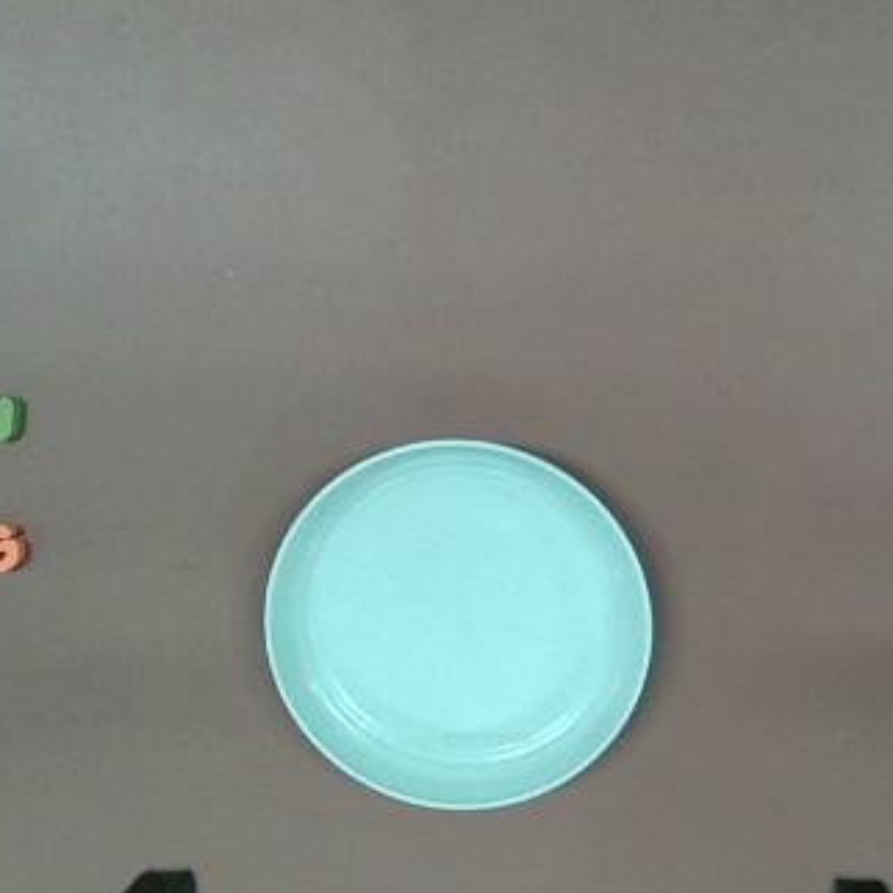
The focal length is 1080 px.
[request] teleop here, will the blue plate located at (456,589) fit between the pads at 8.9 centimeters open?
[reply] nope
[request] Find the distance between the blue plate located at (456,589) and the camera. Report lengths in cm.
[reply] 56.7 centimeters
